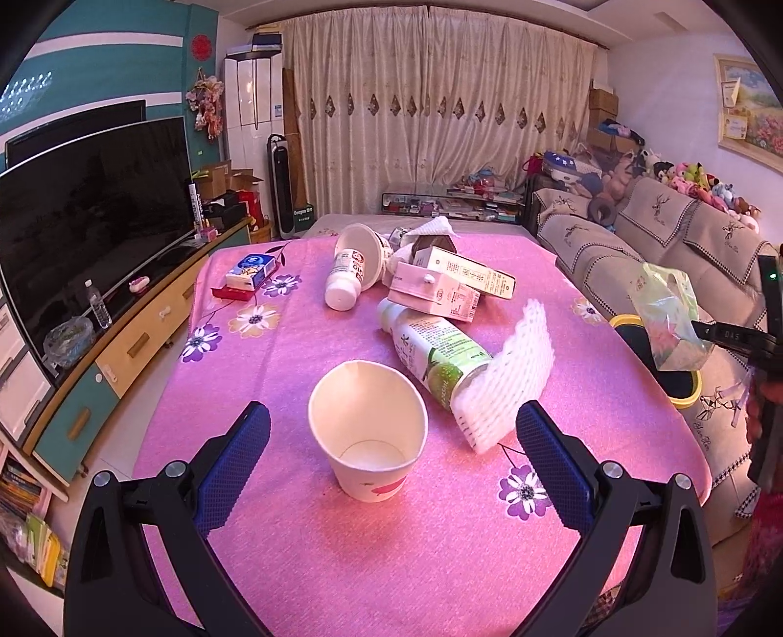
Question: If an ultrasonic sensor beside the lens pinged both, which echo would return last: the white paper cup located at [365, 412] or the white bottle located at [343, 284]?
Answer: the white bottle

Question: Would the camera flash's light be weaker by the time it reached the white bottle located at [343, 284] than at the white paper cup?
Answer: yes

